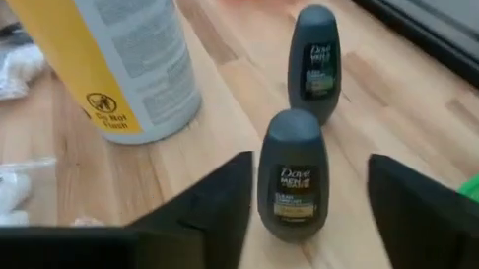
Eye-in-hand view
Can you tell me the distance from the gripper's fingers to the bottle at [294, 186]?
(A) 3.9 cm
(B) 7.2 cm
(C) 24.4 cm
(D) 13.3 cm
B
